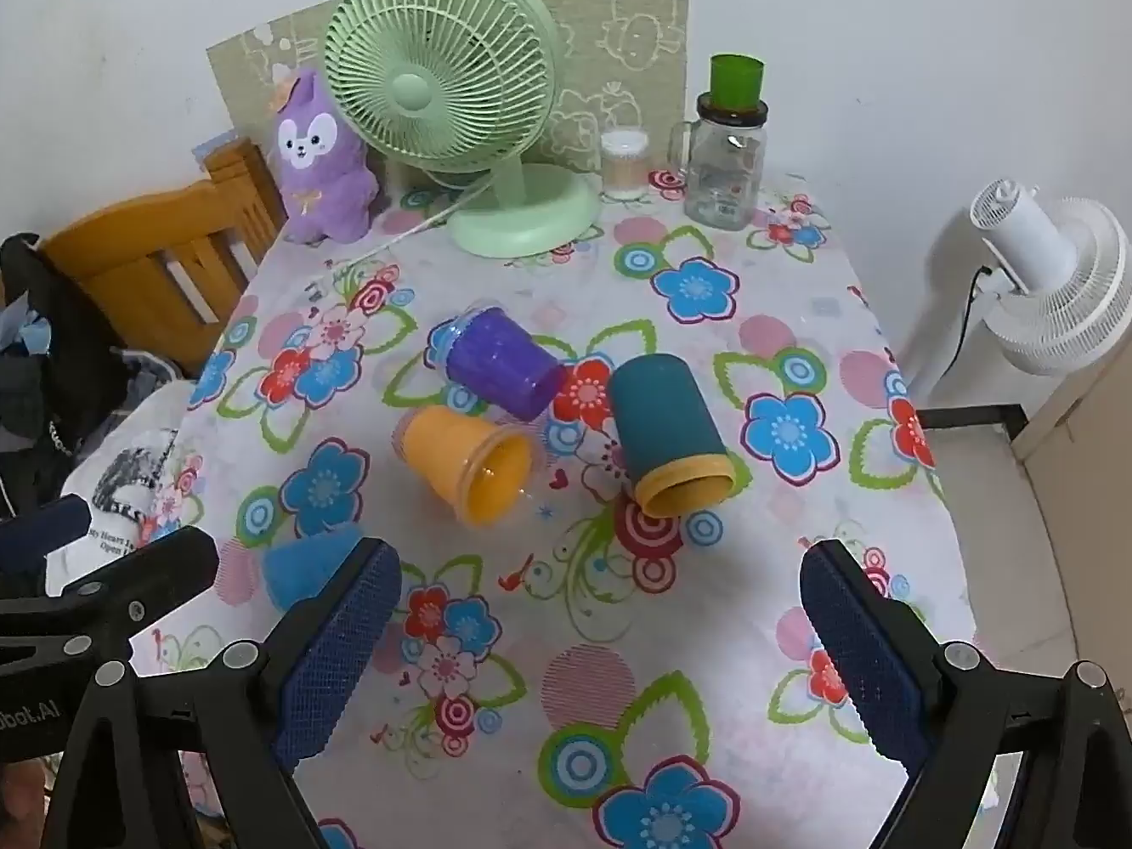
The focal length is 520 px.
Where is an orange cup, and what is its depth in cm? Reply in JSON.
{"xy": [473, 461], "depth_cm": 30.7}
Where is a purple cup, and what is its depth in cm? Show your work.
Location: (497, 361)
Endpoints: (475, 393), (529, 334)
Apparent size = √((529 - 475)² + (393 - 334)²) = 80 px
Actual size ≈ 5.9 cm
Depth = focal length × actual size / apparent size = 520 × 5.9 / 80 = 38.4 cm
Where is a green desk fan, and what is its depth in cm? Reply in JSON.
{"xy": [440, 51], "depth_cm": 30.7}
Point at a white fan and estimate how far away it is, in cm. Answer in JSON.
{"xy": [1044, 319], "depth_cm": 50.8}
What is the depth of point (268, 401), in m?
0.434
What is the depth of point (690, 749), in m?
0.263
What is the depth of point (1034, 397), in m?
1.078
